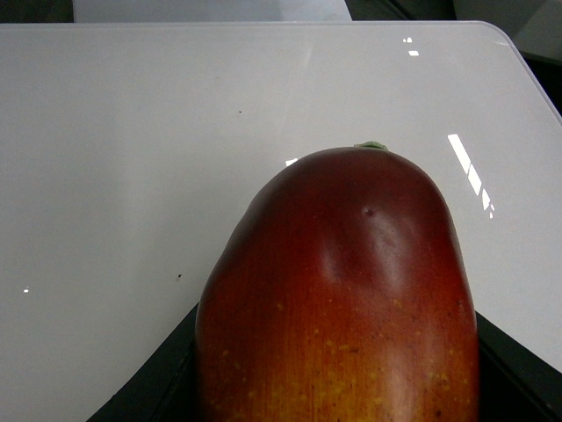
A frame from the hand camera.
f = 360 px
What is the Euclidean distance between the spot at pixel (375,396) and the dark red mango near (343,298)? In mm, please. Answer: 17
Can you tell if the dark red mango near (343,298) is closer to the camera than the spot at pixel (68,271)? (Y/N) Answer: Y
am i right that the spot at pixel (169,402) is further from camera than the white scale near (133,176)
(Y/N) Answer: N
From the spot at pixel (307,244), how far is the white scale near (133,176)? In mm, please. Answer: 111
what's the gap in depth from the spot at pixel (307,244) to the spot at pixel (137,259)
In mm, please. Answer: 69
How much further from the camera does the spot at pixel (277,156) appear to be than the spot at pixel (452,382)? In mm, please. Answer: 98
